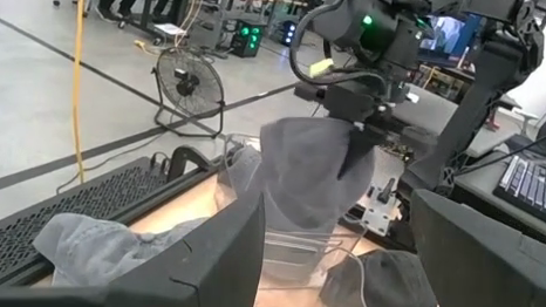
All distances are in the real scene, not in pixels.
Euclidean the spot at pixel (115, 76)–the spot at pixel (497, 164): 302.8 centimeters.
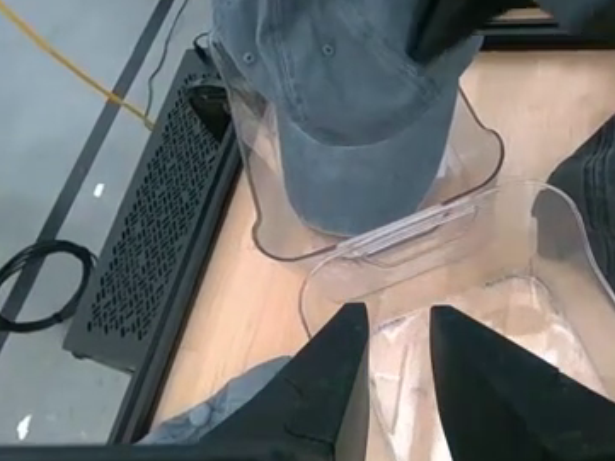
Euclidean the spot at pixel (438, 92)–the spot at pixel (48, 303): 157.4 centimeters.
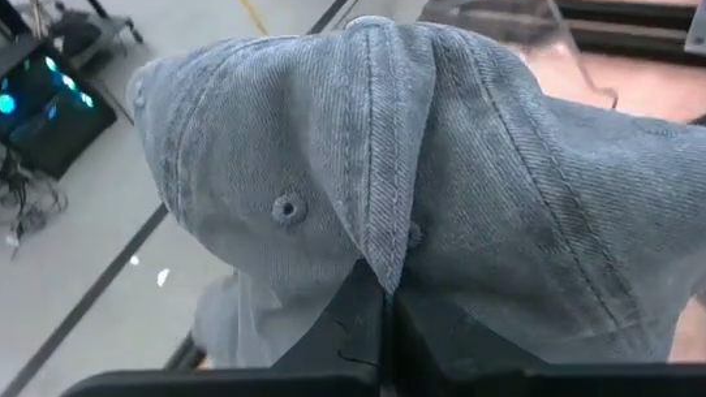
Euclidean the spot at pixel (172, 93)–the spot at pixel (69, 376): 174.9 centimeters.
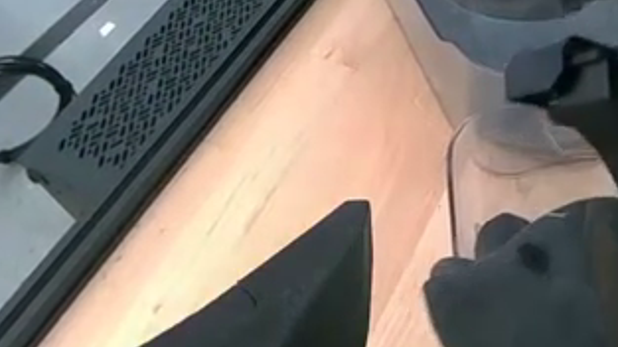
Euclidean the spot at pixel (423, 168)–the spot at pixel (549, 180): 7.8 centimeters.
